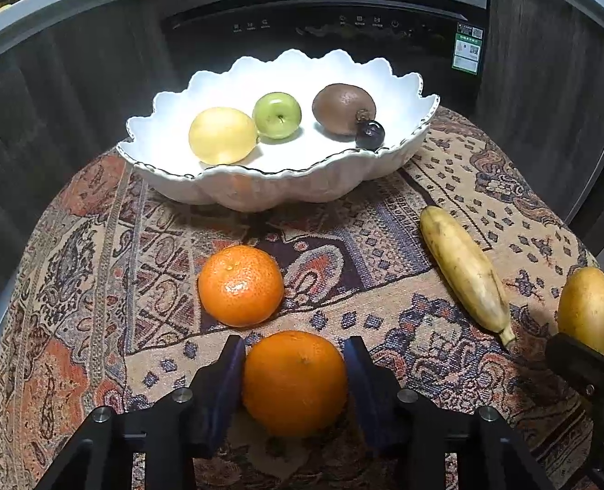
In terms of depth, which comes first from the camera: point [516, 341] or point [160, 141]?
=> point [516, 341]
Let me check the distance from point [434, 372] to point [160, 141]. Use cm. Round it. Digits only.
=> 29
Depth of point [268, 149] from the viewer, in cm? Round it. Digits only.
=> 26
How far into the scene is point [66, 273], counting from the camera, in cm? Round it. Digits only.
=> 19
Checking: how far is point [443, 425] from point [268, 149], in cm? Round it. Digits only.
=> 26
